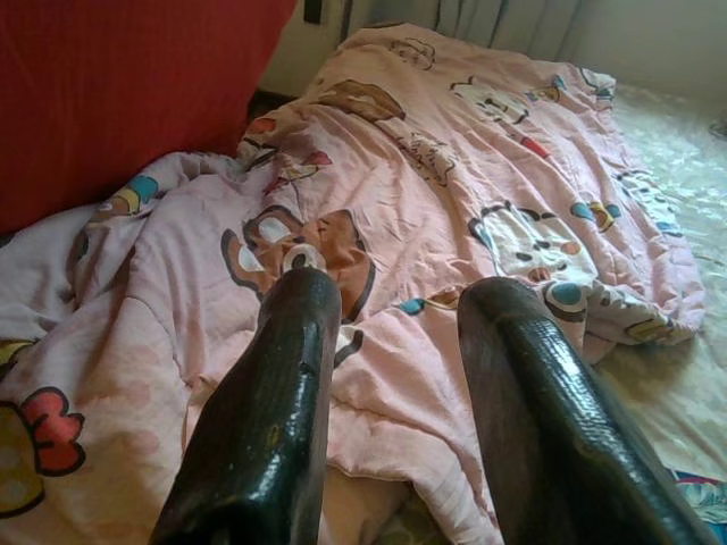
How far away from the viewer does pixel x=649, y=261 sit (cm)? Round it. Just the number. 68
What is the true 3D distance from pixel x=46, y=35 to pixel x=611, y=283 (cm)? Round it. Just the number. 65
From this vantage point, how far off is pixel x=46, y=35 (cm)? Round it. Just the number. 30
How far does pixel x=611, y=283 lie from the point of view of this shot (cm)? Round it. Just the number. 62
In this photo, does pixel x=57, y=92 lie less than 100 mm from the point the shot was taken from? no
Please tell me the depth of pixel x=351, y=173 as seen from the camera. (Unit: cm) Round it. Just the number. 69
